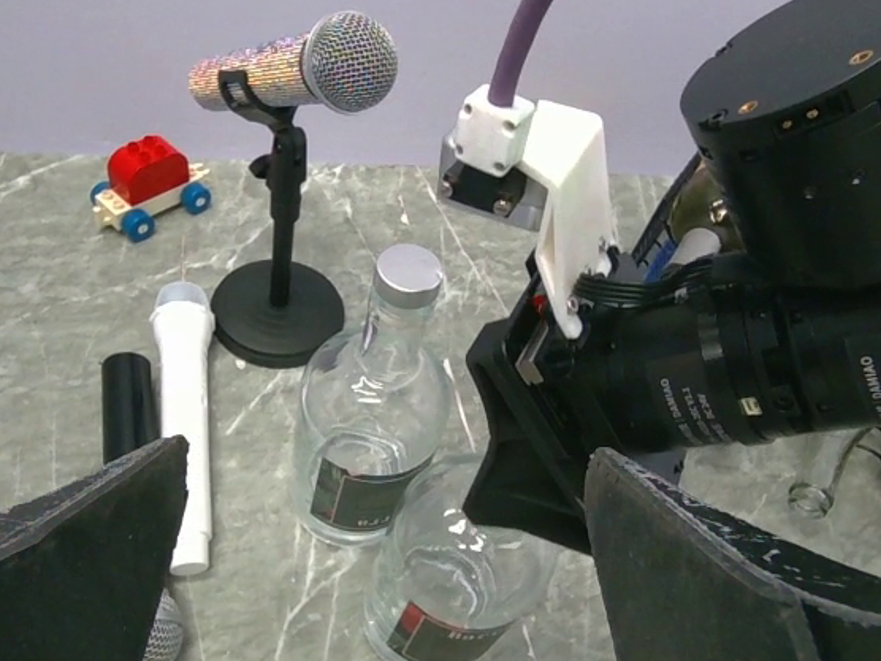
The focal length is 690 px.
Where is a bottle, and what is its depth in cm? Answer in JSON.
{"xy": [374, 398], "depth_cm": 38.7}
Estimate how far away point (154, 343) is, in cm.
56.4
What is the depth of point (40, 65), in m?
0.615
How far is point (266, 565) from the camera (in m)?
0.472
